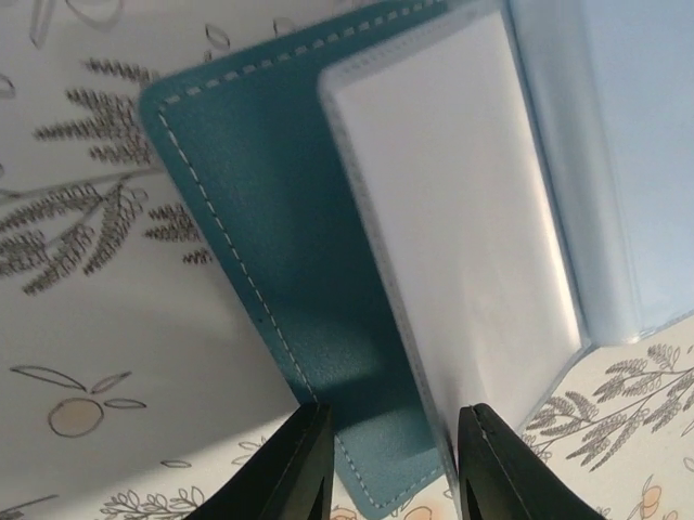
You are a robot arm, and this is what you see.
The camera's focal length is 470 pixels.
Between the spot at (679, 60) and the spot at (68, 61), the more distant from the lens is the spot at (679, 60).
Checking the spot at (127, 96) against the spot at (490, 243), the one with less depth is the spot at (127, 96).
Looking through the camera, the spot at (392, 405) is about 11 centimetres away.
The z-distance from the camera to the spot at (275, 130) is 9 centimetres.
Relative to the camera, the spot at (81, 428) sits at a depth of 9 centimetres.
